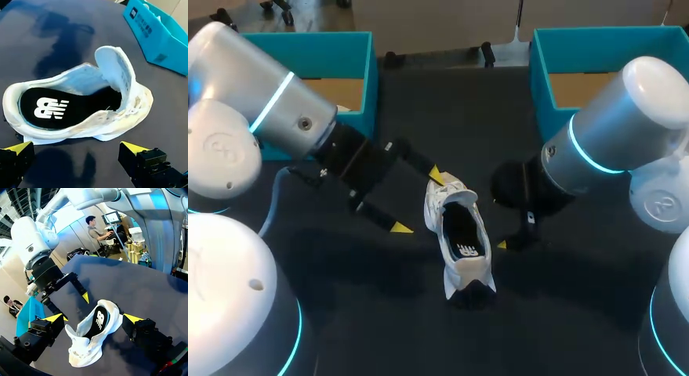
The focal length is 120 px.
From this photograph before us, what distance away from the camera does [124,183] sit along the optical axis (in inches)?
7.89

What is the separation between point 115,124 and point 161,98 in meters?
0.23

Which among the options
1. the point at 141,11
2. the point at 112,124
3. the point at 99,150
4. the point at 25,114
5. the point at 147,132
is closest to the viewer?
the point at 25,114

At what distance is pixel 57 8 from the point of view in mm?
419

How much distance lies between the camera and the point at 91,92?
195mm

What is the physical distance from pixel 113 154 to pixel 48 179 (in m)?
0.14

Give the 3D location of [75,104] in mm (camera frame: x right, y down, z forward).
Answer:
(-30, 16, 185)

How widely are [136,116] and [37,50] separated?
0.962 ft

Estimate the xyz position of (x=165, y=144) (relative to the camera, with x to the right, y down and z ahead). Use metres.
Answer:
(0.208, 0.136, 0.270)

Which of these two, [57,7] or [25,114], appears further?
[57,7]

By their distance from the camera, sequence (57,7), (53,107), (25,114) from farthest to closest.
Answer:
(57,7) > (53,107) > (25,114)

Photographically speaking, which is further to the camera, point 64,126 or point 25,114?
point 64,126

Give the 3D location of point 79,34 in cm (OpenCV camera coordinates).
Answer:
(-4.4, -19.5, 35.6)

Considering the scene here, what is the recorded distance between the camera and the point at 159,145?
10.42 inches

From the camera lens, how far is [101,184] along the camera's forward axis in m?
0.19

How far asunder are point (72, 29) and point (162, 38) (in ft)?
0.99

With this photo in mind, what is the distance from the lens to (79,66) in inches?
6.21

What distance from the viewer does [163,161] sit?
0.218 feet

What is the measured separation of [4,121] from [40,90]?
0.418ft

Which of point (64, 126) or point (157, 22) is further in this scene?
point (157, 22)

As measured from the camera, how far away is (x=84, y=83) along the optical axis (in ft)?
0.59

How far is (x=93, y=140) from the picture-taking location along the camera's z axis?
0.23 meters

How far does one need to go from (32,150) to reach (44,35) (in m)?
0.34
